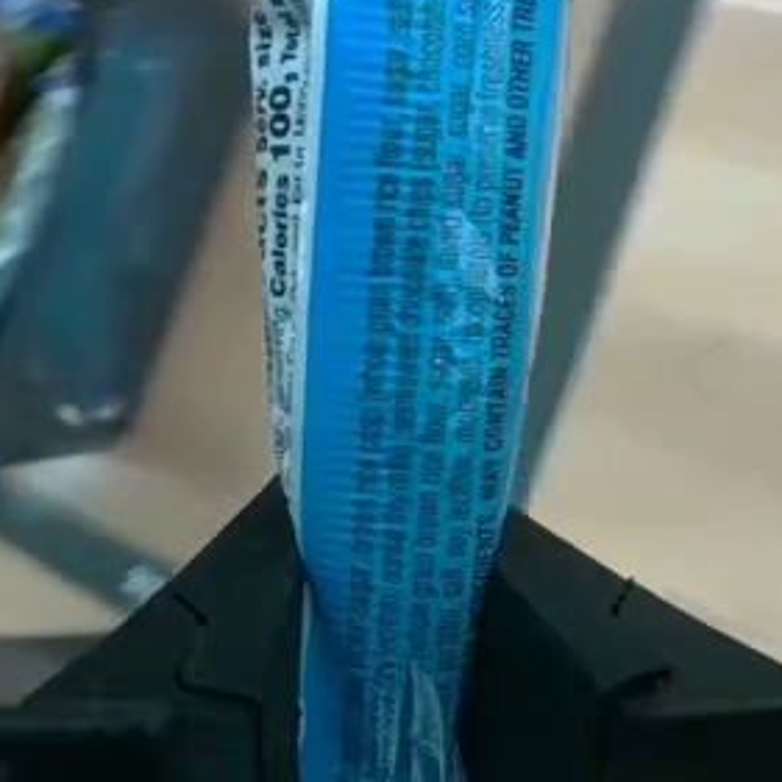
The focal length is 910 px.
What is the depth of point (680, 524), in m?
0.246
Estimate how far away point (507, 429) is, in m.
0.078
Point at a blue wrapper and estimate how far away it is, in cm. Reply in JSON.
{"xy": [407, 26], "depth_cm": 7.2}
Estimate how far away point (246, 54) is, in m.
0.329
